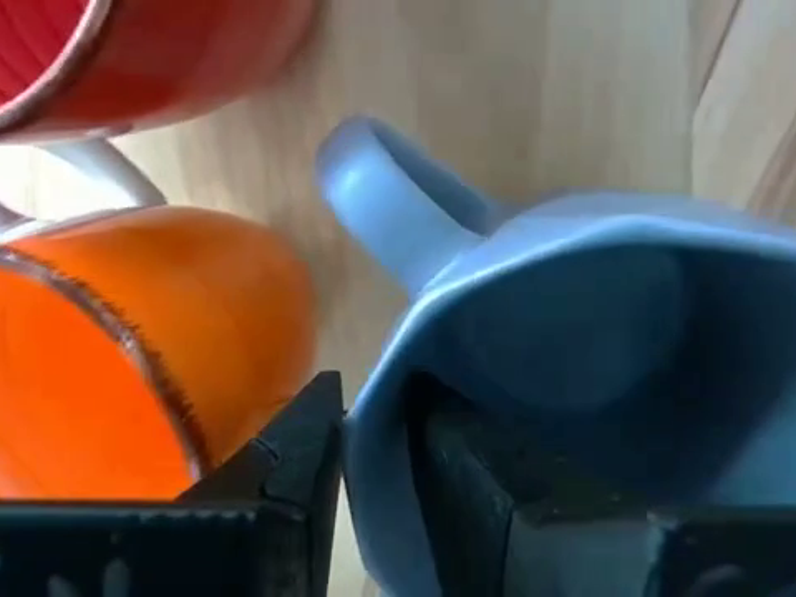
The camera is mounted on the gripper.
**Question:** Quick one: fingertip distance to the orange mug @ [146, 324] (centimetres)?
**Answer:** 4.9 centimetres

